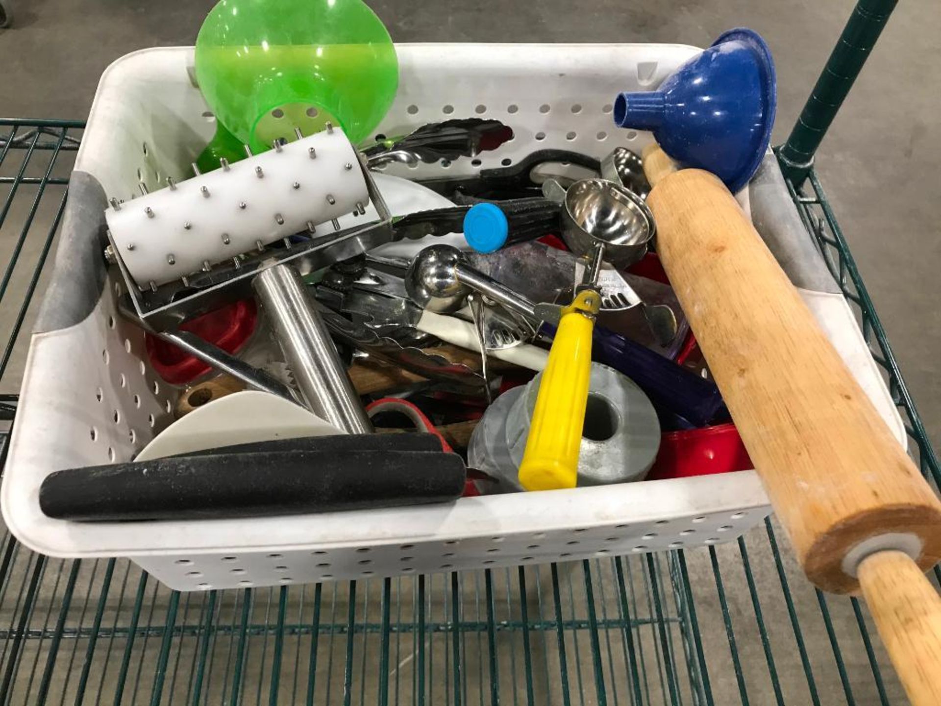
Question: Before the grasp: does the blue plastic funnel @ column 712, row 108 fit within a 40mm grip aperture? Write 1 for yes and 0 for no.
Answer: 0

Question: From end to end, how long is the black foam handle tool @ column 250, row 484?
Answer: 209mm

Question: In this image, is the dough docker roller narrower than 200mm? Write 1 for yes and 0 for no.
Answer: 1

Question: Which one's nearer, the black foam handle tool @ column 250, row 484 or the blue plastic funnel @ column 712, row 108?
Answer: the black foam handle tool

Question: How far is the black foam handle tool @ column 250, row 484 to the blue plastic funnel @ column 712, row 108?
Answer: 394mm

